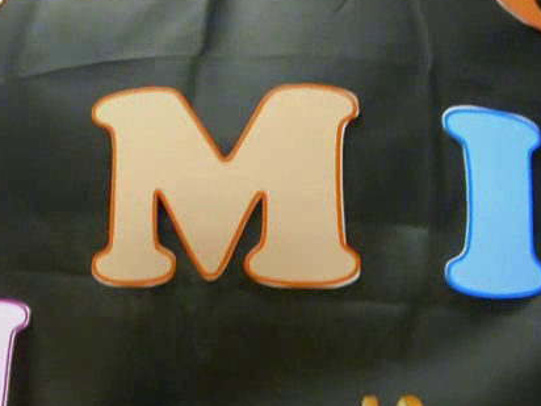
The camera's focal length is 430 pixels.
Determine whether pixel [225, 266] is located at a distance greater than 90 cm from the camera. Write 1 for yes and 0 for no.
0
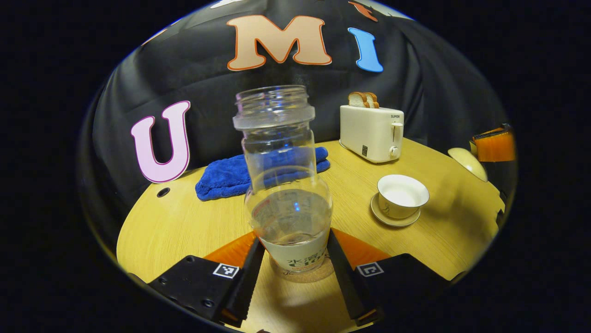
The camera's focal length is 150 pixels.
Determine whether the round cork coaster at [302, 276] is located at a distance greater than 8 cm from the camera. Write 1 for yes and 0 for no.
1
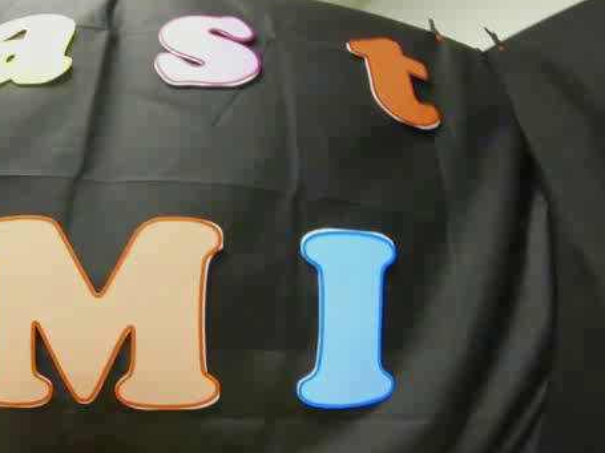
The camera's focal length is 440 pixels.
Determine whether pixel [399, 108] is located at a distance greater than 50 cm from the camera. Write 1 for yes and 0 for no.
1
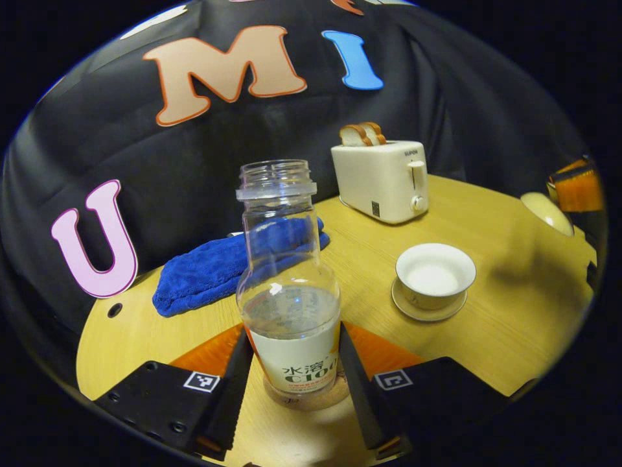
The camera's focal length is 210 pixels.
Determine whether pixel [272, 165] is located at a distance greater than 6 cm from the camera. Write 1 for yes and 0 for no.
1
